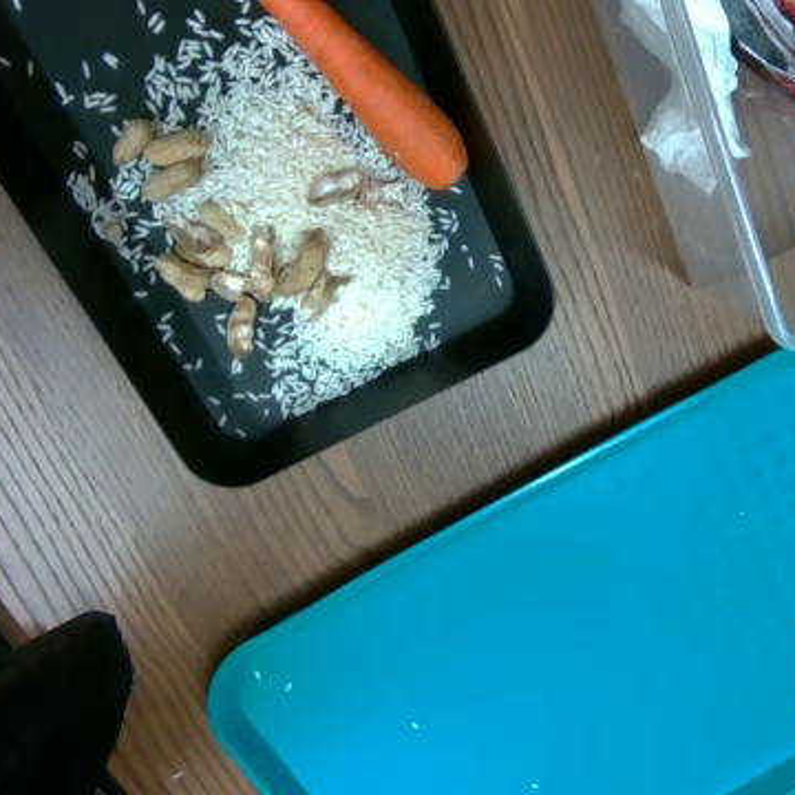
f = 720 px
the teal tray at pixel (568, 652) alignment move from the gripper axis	5.9 cm right / 25.5 cm down
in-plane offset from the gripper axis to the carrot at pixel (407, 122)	2.8 cm left / 4.4 cm up
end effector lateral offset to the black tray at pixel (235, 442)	11.8 cm left
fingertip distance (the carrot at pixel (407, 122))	26.5 cm
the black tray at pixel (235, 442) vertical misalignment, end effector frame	10.5 cm down
